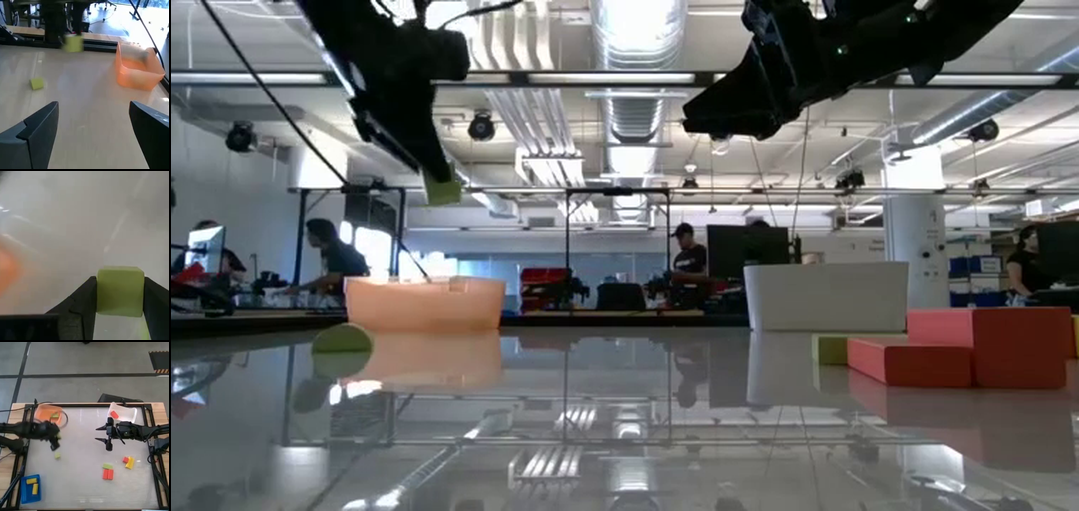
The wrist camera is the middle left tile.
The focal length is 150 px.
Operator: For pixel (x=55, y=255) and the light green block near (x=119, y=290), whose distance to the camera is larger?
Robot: pixel (x=55, y=255)
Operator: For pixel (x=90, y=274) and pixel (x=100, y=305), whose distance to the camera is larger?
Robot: pixel (x=90, y=274)
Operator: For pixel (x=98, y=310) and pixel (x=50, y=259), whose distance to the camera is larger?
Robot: pixel (x=50, y=259)
